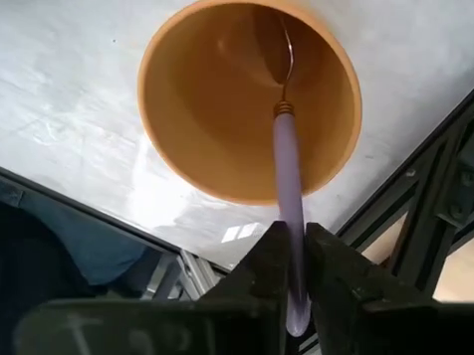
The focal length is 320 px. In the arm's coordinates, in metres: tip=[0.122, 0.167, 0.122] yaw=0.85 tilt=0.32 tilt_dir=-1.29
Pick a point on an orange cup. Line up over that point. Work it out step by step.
Orange cup: pixel (198, 109)
Going straight down, the gripper lands at: (299, 236)
Offset right in the picture ≈ -0.052 m
Offset up in the picture ≈ 0.020 m
Picture right, in the arm's axes = (cos(yaw), sin(yaw)) = (cos(0.85), sin(0.85)) = (0.660, 0.751)
Picture up, in the arm's axes = (-sin(yaw), cos(yaw)) = (-0.751, 0.660)
Move = offset right × picture right + offset up × picture up = -0.052 × (0.660, 0.751) + 0.020 × (-0.751, 0.660) = (-0.049, -0.026) m
Target = tip + move = (0.122, 0.167) + (-0.049, -0.026) = (0.073, 0.141) m
Distance to move = √((-0.049)² + (-0.026)²) = 0.055 m
Already lined up (within 0.02 m)? 0.055 ≥ 0.02, so no
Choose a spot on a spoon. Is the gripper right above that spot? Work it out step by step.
Spoon: pixel (286, 189)
Going straight down, the gripper lands at: (299, 236)
Offset right in the picture ≈ -0.005 m
Offset up in the picture ≈ 0.017 m
Picture right, in the arm's axes = (cos(yaw), sin(yaw)) = (cos(0.85), sin(0.85)) = (0.660, 0.751)
Picture up, in the arm's axes = (-sin(yaw), cos(yaw)) = (-0.751, 0.660)
Move = offset right × picture right + offset up × picture up = -0.005 × (0.660, 0.751) + 0.017 × (-0.751, 0.660) = (-0.016, 0.007) m
Target = tip + move = (0.122, 0.167) + (-0.016, 0.007) = (0.106, 0.174) m
Distance to move = √((-0.016)² + 0.007²) = 0.017 m
Lined up (within 0.02 m)? 0.017 < 0.02, so yes
